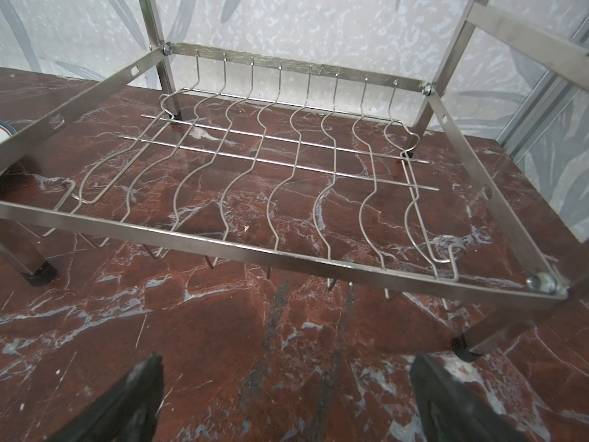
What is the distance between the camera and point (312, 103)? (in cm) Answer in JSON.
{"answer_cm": 42.3}
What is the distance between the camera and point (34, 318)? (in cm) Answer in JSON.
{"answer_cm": 15.8}
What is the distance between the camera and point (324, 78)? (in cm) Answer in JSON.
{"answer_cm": 39.9}
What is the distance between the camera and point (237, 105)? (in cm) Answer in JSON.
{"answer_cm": 38.3}
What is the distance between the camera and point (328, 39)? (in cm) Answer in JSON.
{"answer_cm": 36.7}
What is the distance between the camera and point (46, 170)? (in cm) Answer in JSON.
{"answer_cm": 24.7}
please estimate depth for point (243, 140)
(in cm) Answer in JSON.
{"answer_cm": 32.3}
